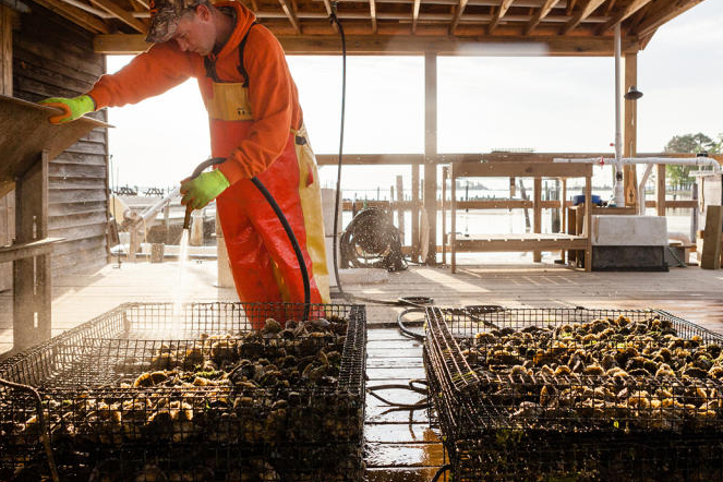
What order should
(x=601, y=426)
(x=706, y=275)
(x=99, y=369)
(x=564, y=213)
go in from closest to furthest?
(x=601, y=426) → (x=99, y=369) → (x=706, y=275) → (x=564, y=213)

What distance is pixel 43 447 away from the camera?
1.36 meters

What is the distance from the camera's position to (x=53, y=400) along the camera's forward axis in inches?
57.0

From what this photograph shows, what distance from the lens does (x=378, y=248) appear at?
6.61 metres

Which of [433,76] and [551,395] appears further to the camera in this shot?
[433,76]

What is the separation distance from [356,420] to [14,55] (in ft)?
19.3

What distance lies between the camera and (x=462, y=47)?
23.7ft

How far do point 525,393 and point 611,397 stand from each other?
8.4 inches

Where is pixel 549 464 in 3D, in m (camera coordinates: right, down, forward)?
(0.42, 0.50, 1.27)

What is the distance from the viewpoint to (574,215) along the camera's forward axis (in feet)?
23.1

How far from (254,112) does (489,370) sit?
1.41 meters

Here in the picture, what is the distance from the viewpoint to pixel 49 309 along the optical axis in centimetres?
236

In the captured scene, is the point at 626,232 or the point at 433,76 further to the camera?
the point at 433,76

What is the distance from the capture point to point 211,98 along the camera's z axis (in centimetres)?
256

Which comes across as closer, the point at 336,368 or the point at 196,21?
the point at 336,368

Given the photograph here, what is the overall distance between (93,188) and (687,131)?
80160mm

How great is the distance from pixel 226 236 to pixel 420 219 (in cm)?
467

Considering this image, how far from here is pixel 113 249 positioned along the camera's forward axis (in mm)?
8854

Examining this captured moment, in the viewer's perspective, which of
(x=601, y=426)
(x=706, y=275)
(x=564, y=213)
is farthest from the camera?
(x=564, y=213)

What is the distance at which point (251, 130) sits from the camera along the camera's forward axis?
91.7 inches

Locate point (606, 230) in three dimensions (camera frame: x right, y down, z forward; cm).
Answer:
(273, -11, 608)

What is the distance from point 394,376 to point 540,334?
2.19 feet

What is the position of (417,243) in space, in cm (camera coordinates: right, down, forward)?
(73, 3, 726)
